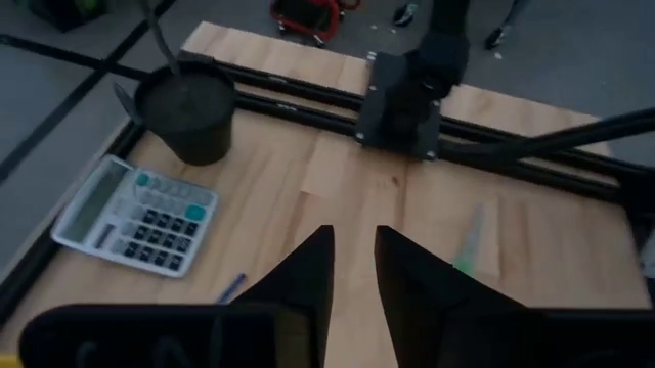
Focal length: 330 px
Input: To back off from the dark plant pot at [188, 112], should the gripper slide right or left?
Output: right
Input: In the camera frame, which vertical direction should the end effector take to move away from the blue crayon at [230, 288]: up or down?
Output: up
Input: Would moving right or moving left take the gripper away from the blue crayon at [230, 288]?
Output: right
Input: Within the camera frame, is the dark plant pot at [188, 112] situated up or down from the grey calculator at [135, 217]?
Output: up
